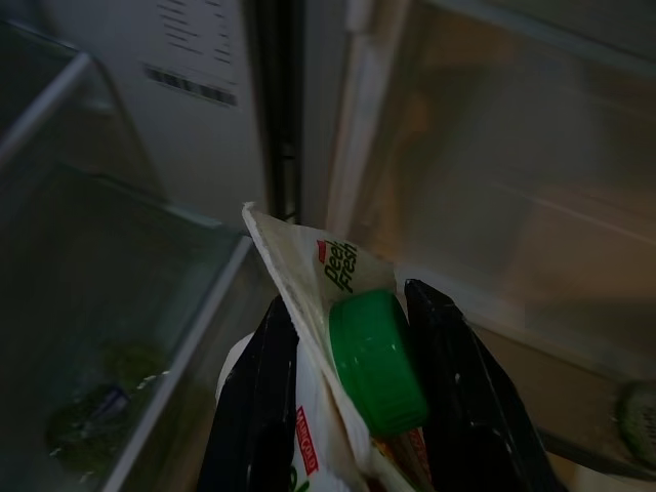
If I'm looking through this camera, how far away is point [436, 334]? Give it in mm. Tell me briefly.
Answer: Close to 76 mm.
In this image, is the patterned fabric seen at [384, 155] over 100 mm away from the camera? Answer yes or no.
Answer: I can't see the patterned fabric here.
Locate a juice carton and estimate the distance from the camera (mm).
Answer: [338, 350], 73 mm
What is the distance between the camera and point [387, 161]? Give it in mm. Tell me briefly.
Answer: 349 mm from the camera.
